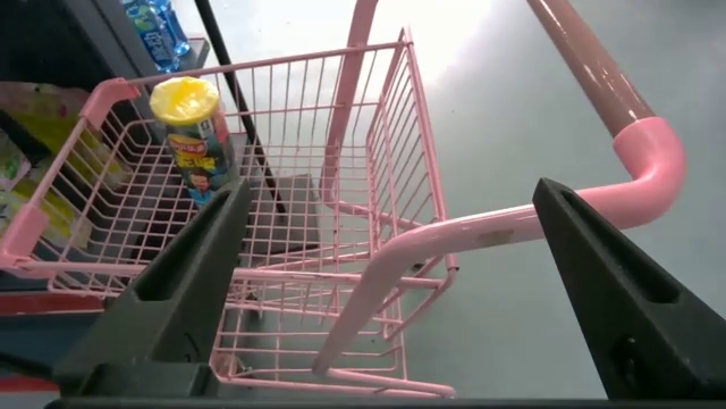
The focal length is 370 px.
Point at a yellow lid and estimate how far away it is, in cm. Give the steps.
Pixel: (185, 97)
Edges: (150, 100), (218, 100)
Size in pixels = 218 − 150 = 68 px
Real size ≈ 6.4 cm
Distance = focal length × real size ÷ size in pixels = 370 × 6.4 ÷ 68 = 34.8 cm
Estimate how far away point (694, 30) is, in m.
1.835
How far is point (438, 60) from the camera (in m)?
1.727
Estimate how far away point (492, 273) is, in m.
1.065
